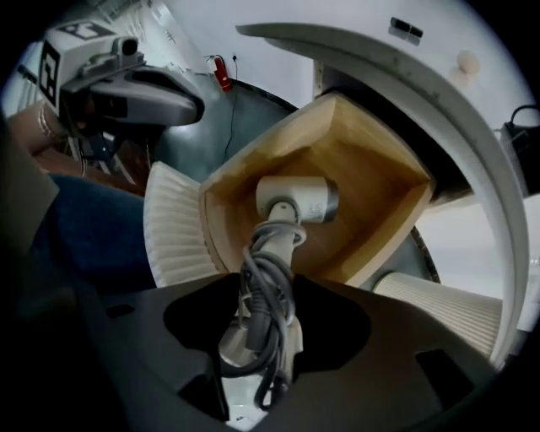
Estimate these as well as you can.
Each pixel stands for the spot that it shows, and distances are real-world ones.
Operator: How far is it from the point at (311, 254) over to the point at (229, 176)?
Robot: Around 194 mm
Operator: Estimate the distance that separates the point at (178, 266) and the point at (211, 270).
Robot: Around 45 mm
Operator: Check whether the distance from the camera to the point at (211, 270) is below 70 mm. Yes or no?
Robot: No
